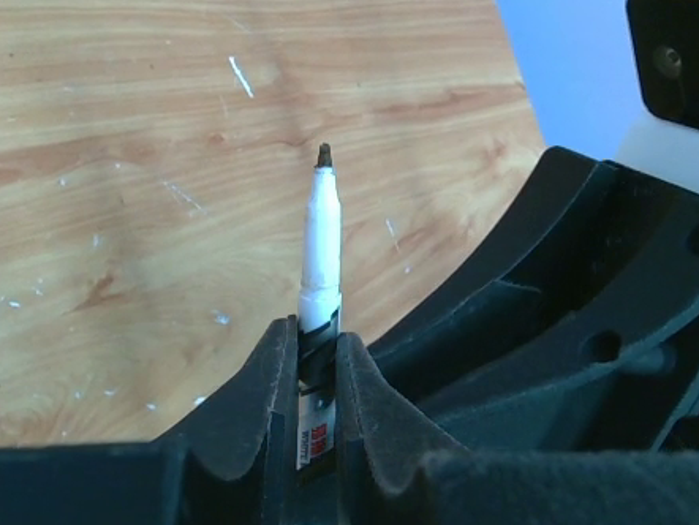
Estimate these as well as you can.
Which one is closer to the lens, point x=174, y=87 or point x=331, y=307, in this image?

Point x=331, y=307.

Of point x=274, y=479 and point x=559, y=377, which one is farther from the camera?

Point x=559, y=377.

Tell me the distance from the camera to point x=312, y=391.

About 0.141 m.

What is the depth value of point x=125, y=193?

About 0.290 m.

What's the distance from my viewpoint to point x=693, y=438?

About 0.148 m.

